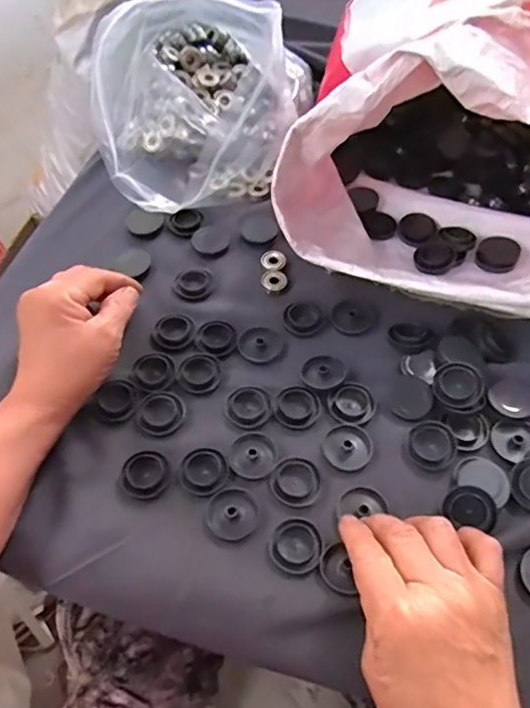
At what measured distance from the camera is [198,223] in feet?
1.697

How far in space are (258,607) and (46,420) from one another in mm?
175

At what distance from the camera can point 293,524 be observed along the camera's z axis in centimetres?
36.7

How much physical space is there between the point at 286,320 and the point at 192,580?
207 mm

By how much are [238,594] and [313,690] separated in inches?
19.14

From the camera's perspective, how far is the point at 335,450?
396 millimetres

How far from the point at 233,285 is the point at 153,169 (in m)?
0.191

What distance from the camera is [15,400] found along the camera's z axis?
369 millimetres

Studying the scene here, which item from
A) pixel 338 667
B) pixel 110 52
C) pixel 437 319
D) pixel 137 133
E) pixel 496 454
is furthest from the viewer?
pixel 137 133

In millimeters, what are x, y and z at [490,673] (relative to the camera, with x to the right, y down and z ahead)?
(108, 153, 277)

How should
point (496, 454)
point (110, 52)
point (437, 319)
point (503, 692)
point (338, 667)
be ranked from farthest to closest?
point (110, 52) > point (437, 319) > point (496, 454) > point (338, 667) > point (503, 692)

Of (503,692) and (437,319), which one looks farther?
(437,319)

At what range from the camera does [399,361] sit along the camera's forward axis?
0.435 metres

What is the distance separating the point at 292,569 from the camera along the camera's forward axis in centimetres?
35.0

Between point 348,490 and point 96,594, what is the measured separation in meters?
0.171

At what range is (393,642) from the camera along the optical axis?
0.906 ft

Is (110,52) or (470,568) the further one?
(110,52)

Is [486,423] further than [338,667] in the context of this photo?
Yes

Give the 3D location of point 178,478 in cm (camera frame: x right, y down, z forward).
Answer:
(-5.9, 8.4, 38.7)

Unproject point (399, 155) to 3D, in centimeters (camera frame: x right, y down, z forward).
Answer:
(13.5, -19.9, 57.1)

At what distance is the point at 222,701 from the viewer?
2.426ft

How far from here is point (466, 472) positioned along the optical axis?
0.381 m

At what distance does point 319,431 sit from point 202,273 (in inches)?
6.72
